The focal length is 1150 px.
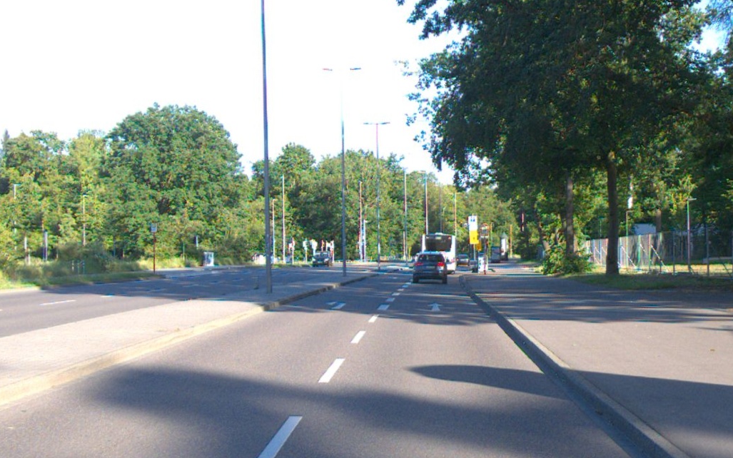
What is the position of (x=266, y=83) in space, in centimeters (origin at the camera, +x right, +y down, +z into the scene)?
(-350, -486, 4087)

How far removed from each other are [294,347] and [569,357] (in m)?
5.01

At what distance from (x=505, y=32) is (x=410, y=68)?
82.9 ft

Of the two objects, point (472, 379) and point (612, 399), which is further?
point (472, 379)

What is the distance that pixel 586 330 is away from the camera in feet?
67.5

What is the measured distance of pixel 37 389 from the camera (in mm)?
12622

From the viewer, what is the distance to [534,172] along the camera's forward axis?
49.6m

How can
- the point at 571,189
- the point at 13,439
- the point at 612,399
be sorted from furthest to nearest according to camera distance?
1. the point at 571,189
2. the point at 612,399
3. the point at 13,439

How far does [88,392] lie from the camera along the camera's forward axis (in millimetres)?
12803

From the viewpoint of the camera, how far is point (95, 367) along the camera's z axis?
49.0 ft

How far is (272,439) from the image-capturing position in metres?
9.62

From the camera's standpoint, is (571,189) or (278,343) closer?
(278,343)

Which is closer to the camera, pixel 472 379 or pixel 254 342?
pixel 472 379

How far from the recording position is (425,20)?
39.1m

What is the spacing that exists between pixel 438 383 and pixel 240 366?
3228 millimetres

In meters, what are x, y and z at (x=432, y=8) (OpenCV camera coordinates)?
(2.19, -6.99, 38.41)

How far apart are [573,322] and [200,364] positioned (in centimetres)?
938

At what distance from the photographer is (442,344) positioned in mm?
19250

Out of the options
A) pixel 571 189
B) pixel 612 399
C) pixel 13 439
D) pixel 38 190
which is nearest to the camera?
pixel 13 439

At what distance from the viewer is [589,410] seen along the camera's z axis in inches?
453

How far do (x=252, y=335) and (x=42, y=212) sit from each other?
54163 millimetres

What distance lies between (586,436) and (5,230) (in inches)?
2170

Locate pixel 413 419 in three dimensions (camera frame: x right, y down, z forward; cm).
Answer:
(45, 170, 1077)
